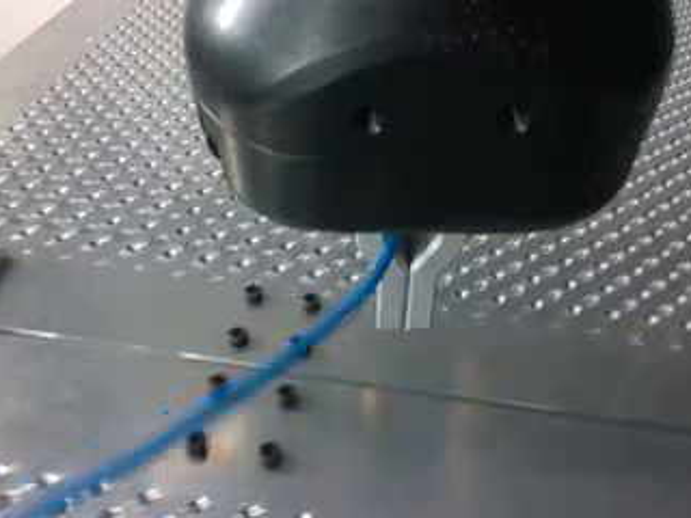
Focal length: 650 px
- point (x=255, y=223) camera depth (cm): 38.5
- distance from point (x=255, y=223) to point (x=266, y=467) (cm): 16.2
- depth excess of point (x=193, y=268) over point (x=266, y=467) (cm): 8.8
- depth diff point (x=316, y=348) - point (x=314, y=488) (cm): 5.7
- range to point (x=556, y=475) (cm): 26.9
